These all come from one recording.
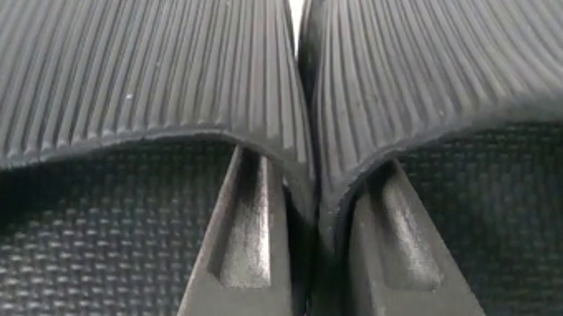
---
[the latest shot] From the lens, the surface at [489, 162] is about 14 centimeters away.
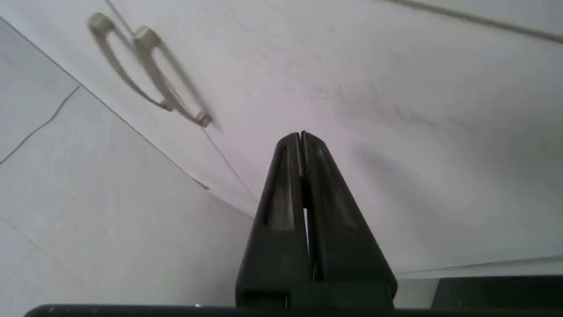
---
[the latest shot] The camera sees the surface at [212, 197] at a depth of 91 centimeters.
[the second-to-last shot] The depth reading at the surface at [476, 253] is 13 centimeters.
